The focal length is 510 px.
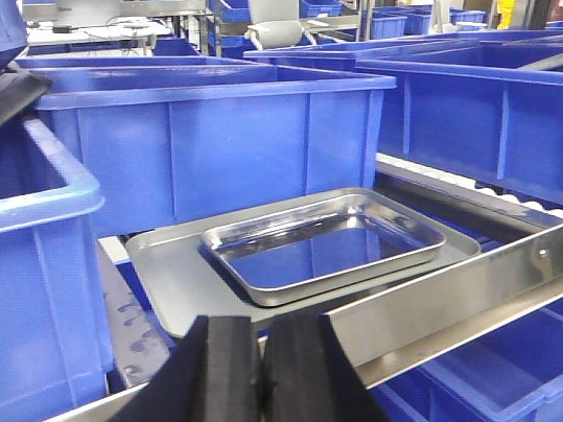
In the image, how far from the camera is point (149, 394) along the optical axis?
8.6 cm

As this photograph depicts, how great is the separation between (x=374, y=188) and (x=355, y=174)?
99 mm

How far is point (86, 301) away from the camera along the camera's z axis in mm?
341

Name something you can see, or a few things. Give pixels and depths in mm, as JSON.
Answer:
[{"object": "smaller tray", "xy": [322, 245], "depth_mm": 645}, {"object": "larger flat tray", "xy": [170, 275], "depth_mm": 564}]

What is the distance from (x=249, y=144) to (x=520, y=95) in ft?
1.245

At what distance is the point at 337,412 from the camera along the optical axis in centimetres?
8.4

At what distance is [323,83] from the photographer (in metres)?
0.677

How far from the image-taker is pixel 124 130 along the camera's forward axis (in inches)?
22.73

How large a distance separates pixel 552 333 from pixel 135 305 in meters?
0.867

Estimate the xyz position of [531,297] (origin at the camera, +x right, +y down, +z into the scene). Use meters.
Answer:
(0.270, 0.093, 0.585)

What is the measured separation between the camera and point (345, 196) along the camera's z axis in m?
0.735

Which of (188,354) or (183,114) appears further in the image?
(183,114)

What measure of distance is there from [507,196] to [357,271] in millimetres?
348

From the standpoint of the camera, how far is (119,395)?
351 mm

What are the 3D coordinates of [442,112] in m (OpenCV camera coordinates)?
(0.259, -0.160, 0.851)

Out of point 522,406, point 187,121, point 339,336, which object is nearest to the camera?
point 339,336

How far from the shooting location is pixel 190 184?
25.27 inches

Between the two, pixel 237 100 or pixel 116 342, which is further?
pixel 237 100
